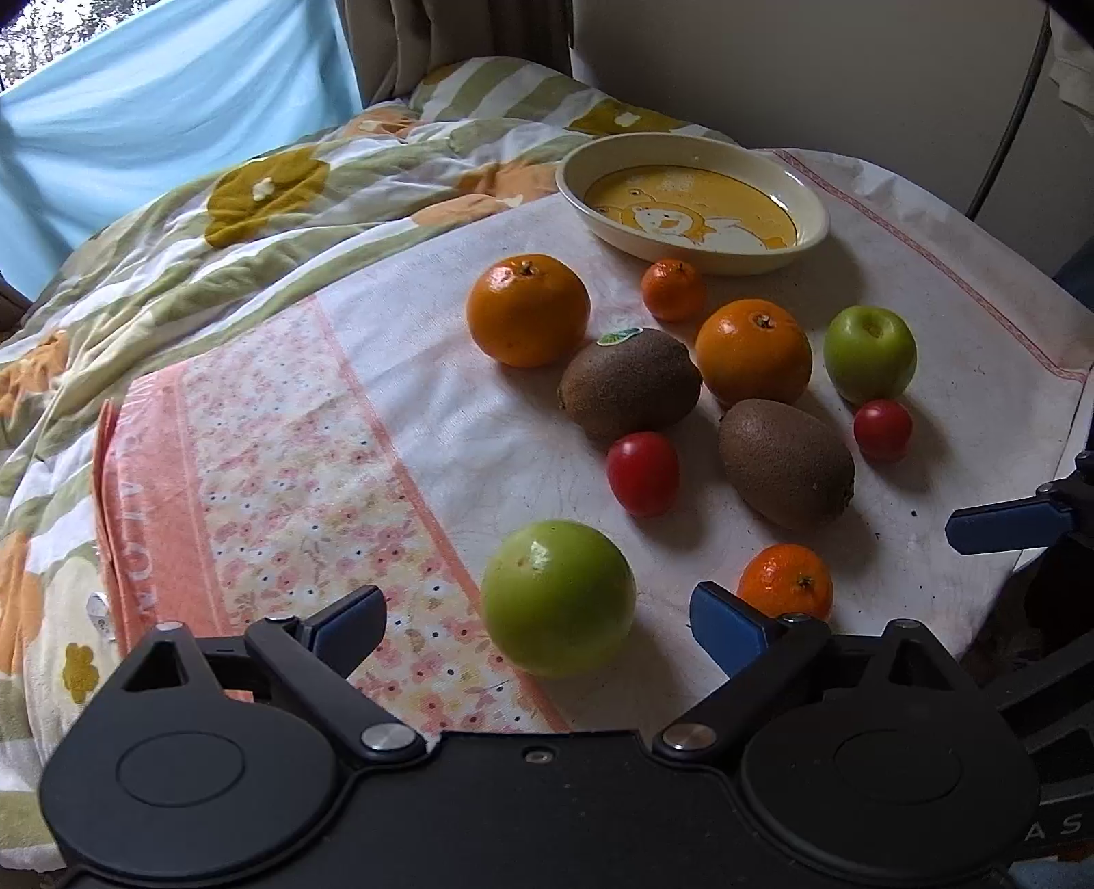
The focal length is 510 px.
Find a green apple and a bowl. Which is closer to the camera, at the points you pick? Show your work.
Green apple: at (556, 581), depth: about 14.9 cm
Bowl: at (655, 214), depth: about 33.3 cm
Comparison: 14.9 < 33.3
Closer to the camera: green apple
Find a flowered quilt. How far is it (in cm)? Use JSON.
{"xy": [188, 273], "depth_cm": 66.6}
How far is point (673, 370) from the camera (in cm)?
21.0
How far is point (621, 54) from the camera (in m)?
0.986
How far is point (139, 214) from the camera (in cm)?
73.3
